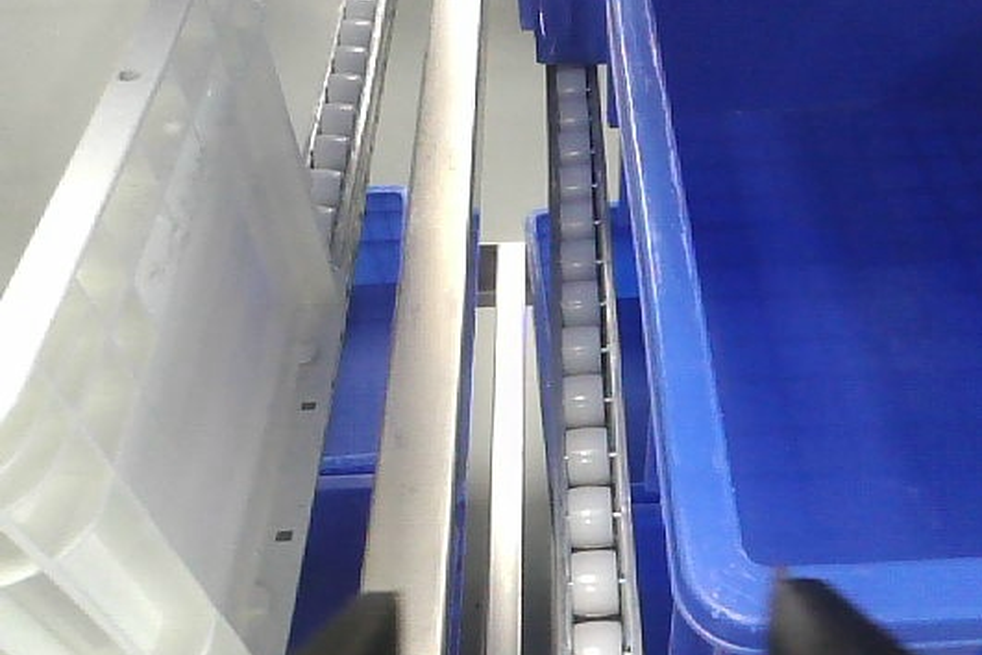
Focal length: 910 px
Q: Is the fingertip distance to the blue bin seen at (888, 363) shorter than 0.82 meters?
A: Yes
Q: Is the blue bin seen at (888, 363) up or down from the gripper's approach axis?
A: Down
